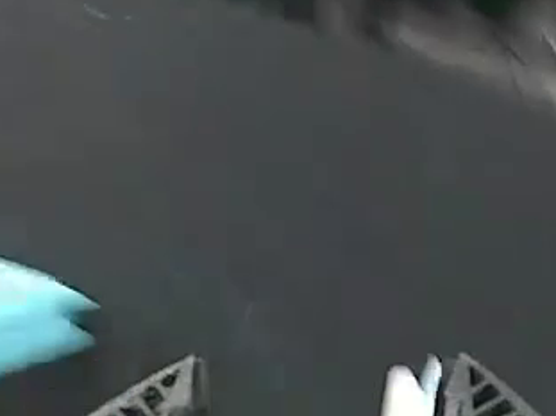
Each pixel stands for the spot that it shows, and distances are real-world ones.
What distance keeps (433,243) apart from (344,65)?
0.13 metres

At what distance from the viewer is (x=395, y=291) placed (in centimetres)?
37.2

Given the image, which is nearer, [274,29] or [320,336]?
[320,336]

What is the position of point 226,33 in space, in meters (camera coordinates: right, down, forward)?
(-0.030, -0.102, 0.477)

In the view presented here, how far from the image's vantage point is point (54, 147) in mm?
409

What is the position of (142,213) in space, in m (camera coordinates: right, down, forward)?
(-0.065, 0.003, 0.388)

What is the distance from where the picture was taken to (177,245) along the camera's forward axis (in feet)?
1.24

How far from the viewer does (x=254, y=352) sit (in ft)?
1.13

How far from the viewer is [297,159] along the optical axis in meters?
0.42

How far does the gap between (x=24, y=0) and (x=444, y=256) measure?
0.28 meters

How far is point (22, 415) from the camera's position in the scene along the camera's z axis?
1.049 feet

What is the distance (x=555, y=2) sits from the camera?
1.73 meters

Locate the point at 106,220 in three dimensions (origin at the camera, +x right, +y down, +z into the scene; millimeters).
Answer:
(-81, 6, 383)

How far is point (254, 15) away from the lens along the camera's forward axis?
489mm

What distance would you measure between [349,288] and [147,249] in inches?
3.75

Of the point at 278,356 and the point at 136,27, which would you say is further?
the point at 136,27

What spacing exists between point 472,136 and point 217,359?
0.638 ft

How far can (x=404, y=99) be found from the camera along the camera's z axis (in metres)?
0.46

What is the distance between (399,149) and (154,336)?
6.64 inches

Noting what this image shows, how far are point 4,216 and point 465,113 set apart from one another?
250mm
